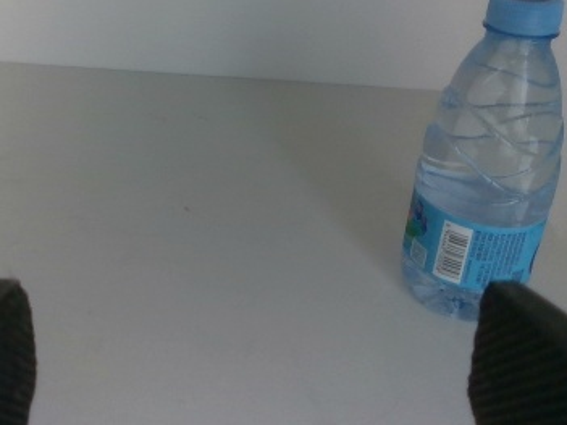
How far must I translate sideways so my jaws align with the bottle at (495, 134)? 11.8 cm to the right
How far ahead of your fingertips is the bottle at (495, 134), counting only the way the gripper faces? Around 21.3 cm
